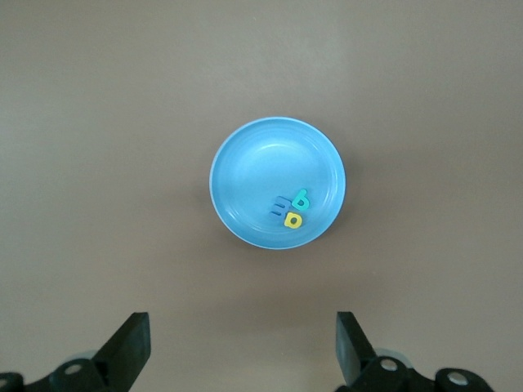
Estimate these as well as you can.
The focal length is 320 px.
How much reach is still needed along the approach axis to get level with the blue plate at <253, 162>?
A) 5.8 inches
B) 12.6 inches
B
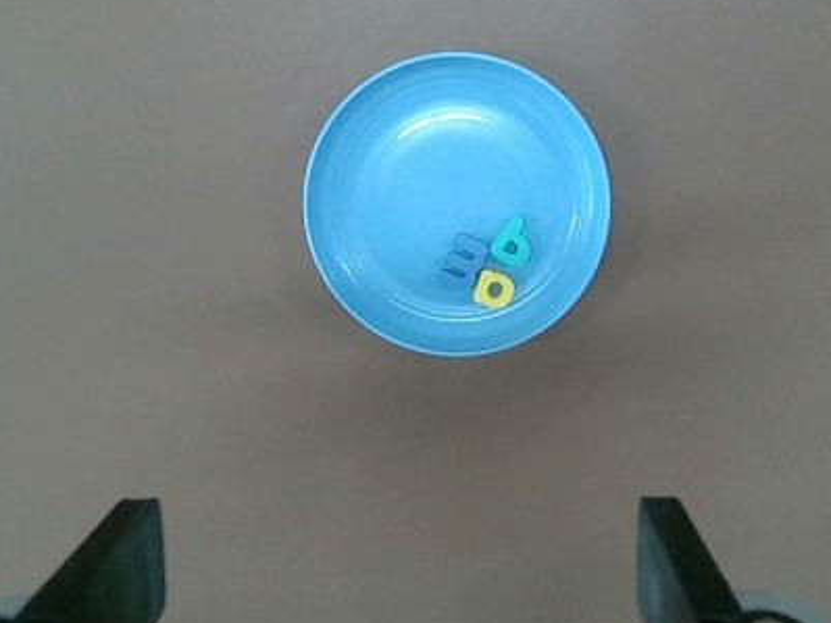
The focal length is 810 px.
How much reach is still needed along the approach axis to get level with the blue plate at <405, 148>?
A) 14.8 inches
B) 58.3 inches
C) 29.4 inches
A
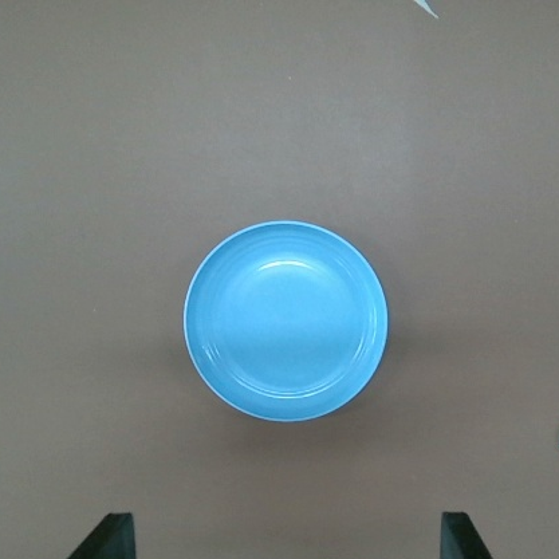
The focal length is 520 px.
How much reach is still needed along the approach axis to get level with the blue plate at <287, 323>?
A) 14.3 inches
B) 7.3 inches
A
